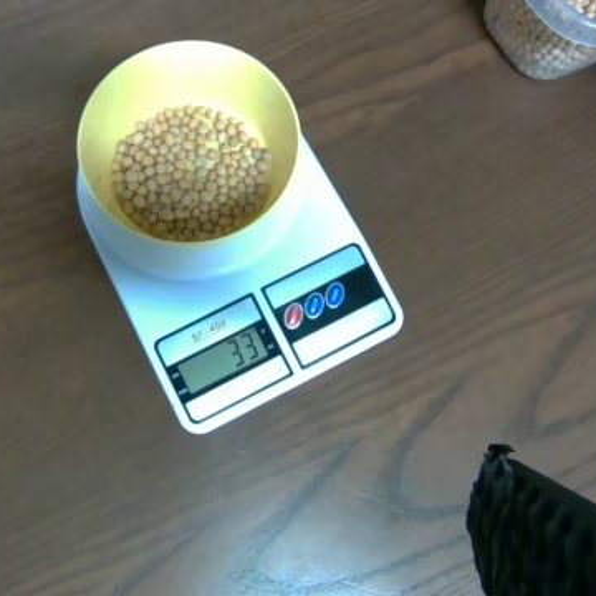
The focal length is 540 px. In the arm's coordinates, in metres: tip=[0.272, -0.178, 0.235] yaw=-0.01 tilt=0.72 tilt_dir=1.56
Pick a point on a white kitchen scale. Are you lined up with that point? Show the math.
White kitchen scale: pixel (249, 330)
Where the gripper would land if lowered straight down: (222, 456)
Gap right in the image: about 0.016 m
Gap up in the image: about 0.073 m
Image right, in the arm's axes = (cos(yaw), sin(yaw)) = (cos(-0.01), sin(-0.01)) = (1.000, -0.010)
Image up, in the arm's axes = (-sin(yaw), cos(yaw)) = (0.010, 1.000)
Move = gap right * image right + gap up * image up = 0.016 * (1.000, -0.010) + 0.073 * (0.010, 1.000) = (0.017, 0.073) m
New position = tip + move = (0.272, -0.178) + (0.017, 0.073) = (0.289, -0.105) m
Distance to move = sqrt(0.017^2 + 0.073^2) = 0.075 m
Lined up (within 0.02 m)? 0.075 >= 0.02, so no
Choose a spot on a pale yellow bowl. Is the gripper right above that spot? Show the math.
Pale yellow bowl: pixel (187, 73)
Where the gripper would land if lowered straight down: (222, 456)
Gap right in the image: about -0.020 m
Gap up in the image: about 0.215 m
Image right, in the arm's axes = (cos(yaw), sin(yaw)) = (cos(-0.01), sin(-0.01)) = (1.000, -0.010)
Image up, in the arm's axes = (-sin(yaw), cos(yaw)) = (0.010, 1.000)
Move = gap right * image right + gap up * image up = -0.020 * (1.000, -0.010) + 0.215 * (0.010, 1.000) = (-0.018, 0.215) m
New position = tip + move = (0.272, -0.178) + (-0.018, 0.215) = (0.254, 0.037) m
Distance to move = sqrt((-0.018)^2 + 0.215^2) = 0.216 m
Lined up (within 0.02 m)? 0.216 >= 0.02, so no
